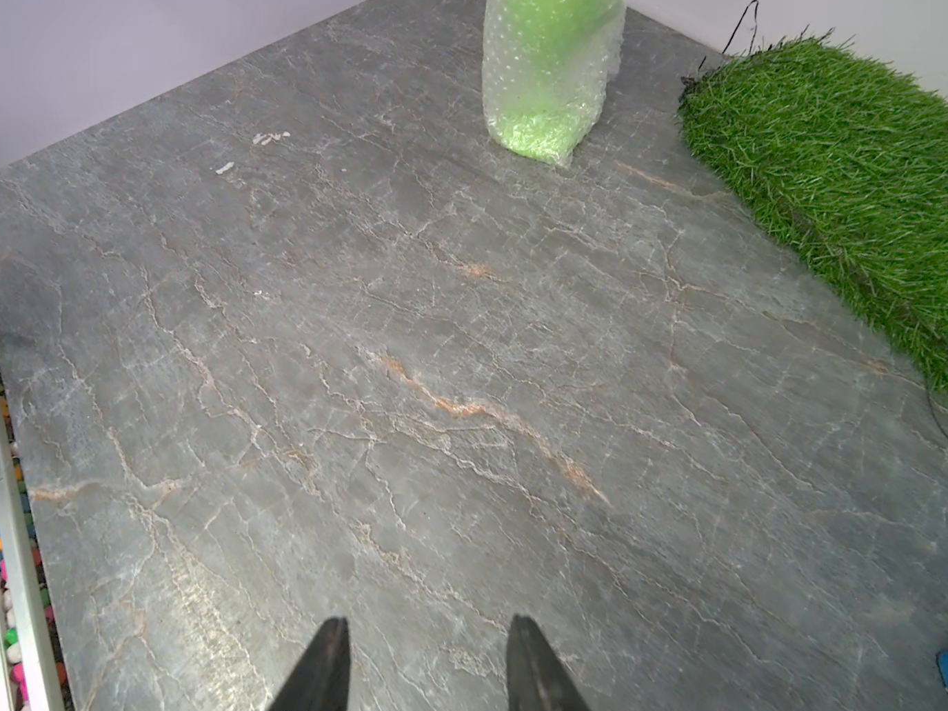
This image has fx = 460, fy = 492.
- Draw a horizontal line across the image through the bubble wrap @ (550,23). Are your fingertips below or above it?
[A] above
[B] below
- B
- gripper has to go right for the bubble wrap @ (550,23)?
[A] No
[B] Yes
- B
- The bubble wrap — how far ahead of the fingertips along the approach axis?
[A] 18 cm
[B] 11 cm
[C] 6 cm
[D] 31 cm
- D
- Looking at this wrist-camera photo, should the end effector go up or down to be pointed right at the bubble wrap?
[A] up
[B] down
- A
